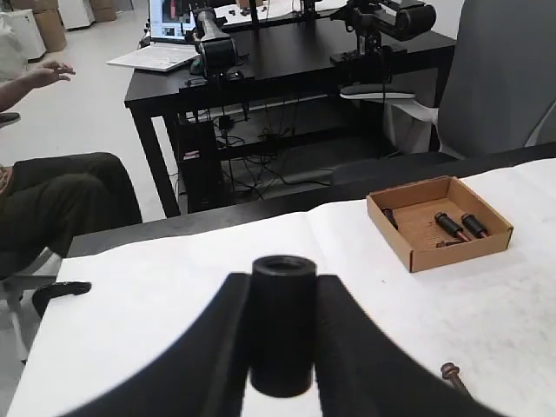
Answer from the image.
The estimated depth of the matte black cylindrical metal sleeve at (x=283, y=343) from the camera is 10.7cm.
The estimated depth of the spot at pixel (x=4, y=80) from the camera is 442.6cm.
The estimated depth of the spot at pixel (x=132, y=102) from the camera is 139.1cm.
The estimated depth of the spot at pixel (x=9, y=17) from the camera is 447.4cm.
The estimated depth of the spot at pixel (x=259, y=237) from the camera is 70.8cm.
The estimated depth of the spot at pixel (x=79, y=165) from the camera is 140.9cm.
